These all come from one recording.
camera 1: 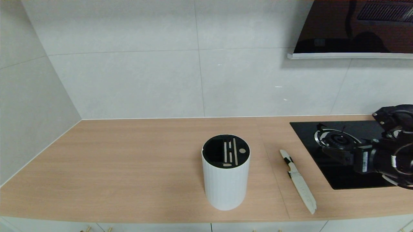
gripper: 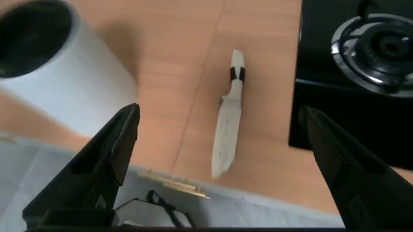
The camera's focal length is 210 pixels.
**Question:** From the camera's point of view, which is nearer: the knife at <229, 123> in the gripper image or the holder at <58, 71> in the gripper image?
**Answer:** The holder.

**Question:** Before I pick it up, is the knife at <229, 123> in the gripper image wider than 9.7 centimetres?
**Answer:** No.

